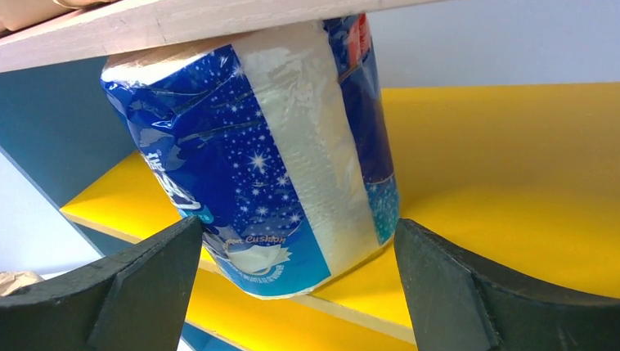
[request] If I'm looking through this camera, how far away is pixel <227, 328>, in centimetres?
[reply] 31.7 centimetres
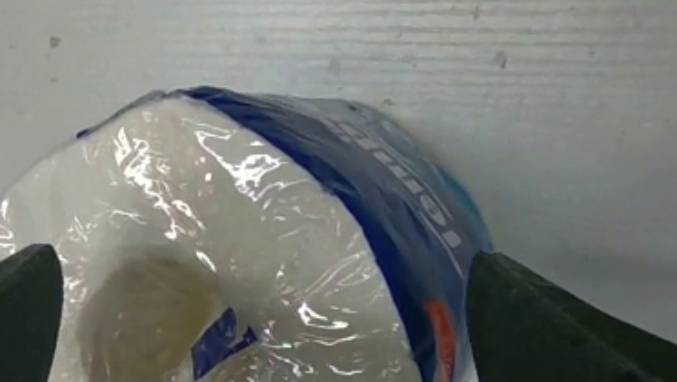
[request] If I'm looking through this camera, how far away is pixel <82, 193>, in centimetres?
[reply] 16.2 centimetres
